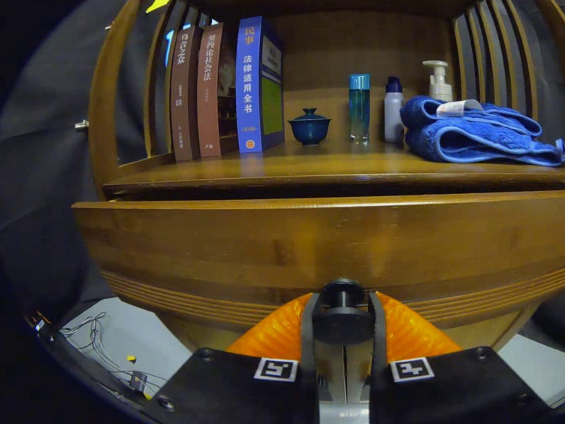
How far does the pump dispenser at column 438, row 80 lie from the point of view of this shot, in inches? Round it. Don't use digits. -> Twelve inches
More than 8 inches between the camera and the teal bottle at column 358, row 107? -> Yes
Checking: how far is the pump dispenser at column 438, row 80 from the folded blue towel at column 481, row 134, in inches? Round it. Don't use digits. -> Ten inches
